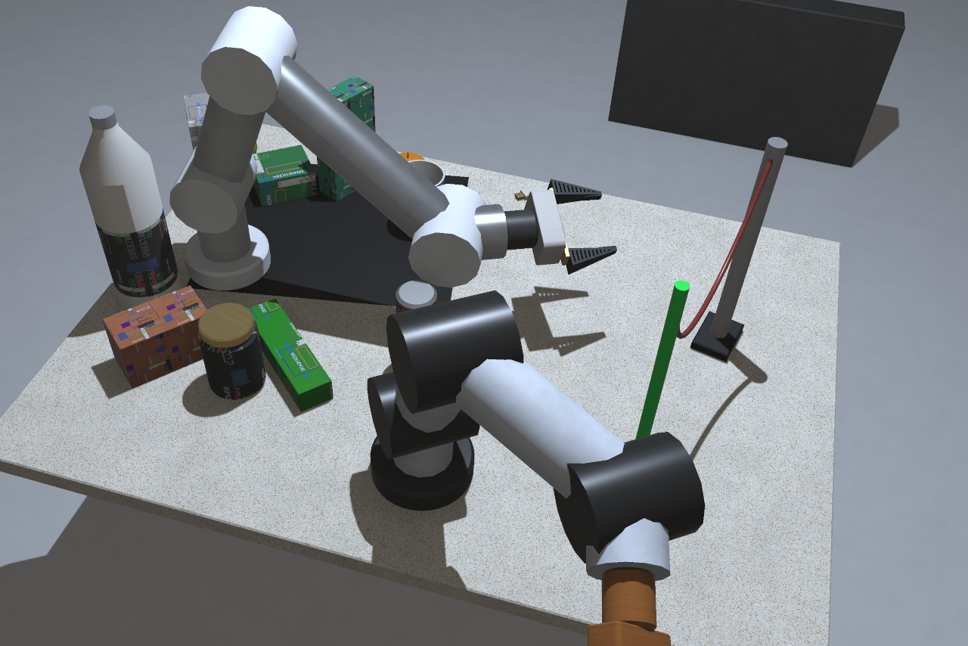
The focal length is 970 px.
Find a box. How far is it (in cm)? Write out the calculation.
Pixel: (291, 356)
Edges: (272, 365), (305, 343)
Span in the image = sqrt((305 - 272)^2 + (365 - 343)^2) = 40 px
Real span: about 5.3 cm
Distance = focal length * real span / span in the image = 970 * 5.3 / 40 = 128.5 cm
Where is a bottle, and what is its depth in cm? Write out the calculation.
Pixel: (128, 212)
Edges: (92, 213), (159, 193)
Span in the image = sqrt((159 - 92)^2 + (213 - 193)^2) = 70 px
Real span: about 8.7 cm
Distance = focal length * real span / span in the image = 970 * 8.7 / 70 = 120.6 cm
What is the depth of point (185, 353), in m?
1.299
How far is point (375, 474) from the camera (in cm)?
116.6
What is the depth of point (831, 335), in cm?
141.4
